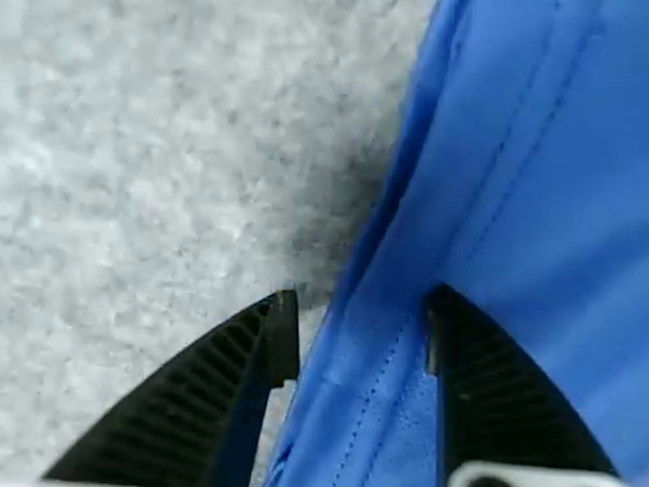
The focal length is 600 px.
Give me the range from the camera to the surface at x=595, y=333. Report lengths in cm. 12.8 centimetres
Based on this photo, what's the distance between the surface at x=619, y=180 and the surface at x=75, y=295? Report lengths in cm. 11.2 centimetres
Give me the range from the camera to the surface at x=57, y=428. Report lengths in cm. 15.1 centimetres
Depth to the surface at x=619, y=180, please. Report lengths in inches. 4.5 inches
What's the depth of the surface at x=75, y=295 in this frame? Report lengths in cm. 12.8 centimetres
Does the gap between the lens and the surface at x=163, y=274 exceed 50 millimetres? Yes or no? yes
